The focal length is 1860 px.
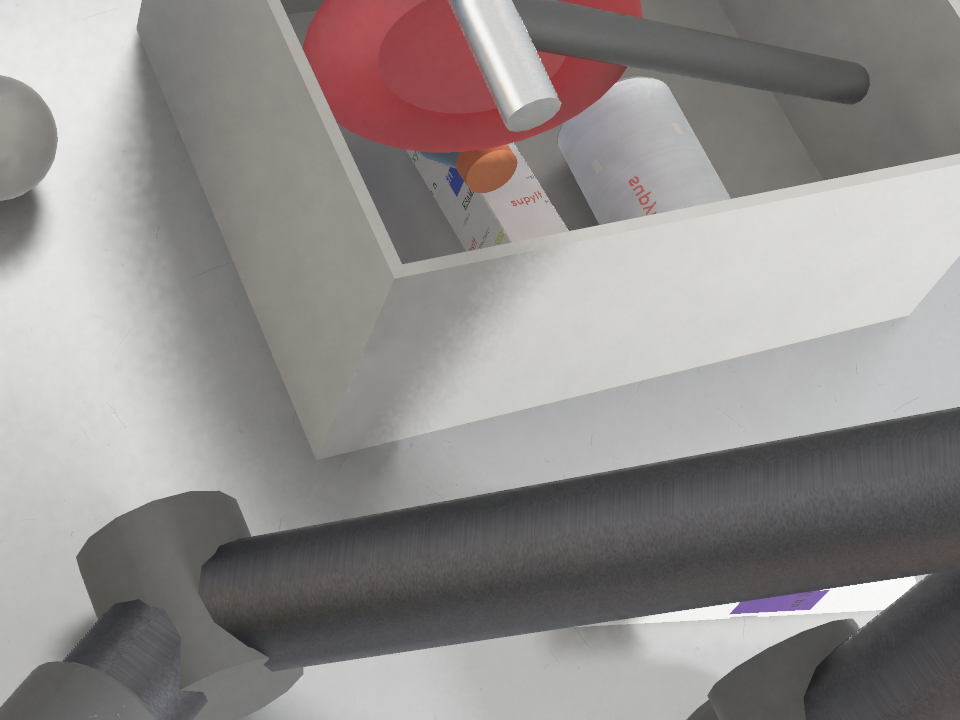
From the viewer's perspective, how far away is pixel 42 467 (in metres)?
0.930

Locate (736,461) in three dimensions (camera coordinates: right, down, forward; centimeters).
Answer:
(10.1, 4.0, 73.1)

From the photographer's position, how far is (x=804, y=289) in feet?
3.434

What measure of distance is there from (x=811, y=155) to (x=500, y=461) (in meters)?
0.331

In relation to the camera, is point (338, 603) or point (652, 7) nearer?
point (338, 603)

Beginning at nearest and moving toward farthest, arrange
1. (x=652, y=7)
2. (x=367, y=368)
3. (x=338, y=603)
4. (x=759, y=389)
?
(x=338, y=603)
(x=367, y=368)
(x=759, y=389)
(x=652, y=7)

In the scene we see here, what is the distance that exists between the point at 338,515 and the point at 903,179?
343 mm

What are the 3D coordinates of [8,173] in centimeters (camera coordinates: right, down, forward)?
(-24.4, -9.7, 96.5)

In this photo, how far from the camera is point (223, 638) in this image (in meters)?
0.808

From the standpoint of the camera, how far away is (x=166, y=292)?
100.6cm

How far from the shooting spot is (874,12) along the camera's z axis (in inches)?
43.79

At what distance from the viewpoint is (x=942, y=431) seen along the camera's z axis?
0.695m

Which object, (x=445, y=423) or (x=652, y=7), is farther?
(x=652, y=7)

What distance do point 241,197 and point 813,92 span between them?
327mm

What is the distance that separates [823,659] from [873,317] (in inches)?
13.35

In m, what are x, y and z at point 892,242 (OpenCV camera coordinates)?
(0.230, -0.066, 1.040)

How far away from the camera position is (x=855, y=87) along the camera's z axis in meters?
1.078

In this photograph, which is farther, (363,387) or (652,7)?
(652,7)

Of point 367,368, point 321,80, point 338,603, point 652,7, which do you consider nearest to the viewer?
point 338,603

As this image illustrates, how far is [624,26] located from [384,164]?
9.06 inches

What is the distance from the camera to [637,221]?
0.900 meters

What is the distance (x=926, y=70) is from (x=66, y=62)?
49.8 centimetres

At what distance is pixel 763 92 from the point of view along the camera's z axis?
1.215 meters
